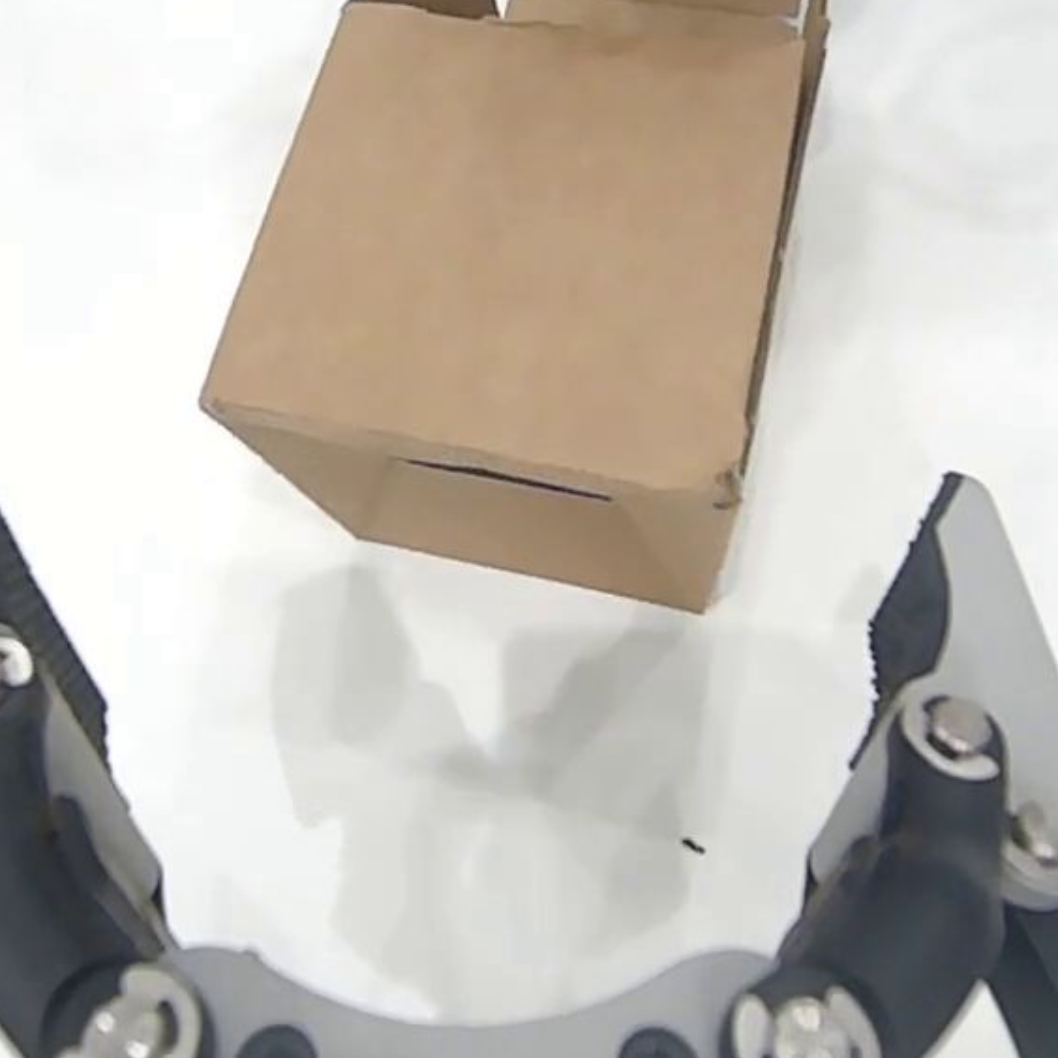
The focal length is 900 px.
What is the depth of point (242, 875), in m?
0.182
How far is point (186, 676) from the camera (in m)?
0.200
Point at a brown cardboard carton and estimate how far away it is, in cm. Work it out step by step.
Location: (535, 261)
Endpoints: (277, 185), (780, 281)
Size in pixels = sqrt((780 - 277)^2 + (281 - 185)^2) = 512 px
True size ≈ 7.8 cm
Distance from the camera = focal length * true size / size in pixels = 900 * 7.8 / 512 = 13.7 cm
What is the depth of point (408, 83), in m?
0.146
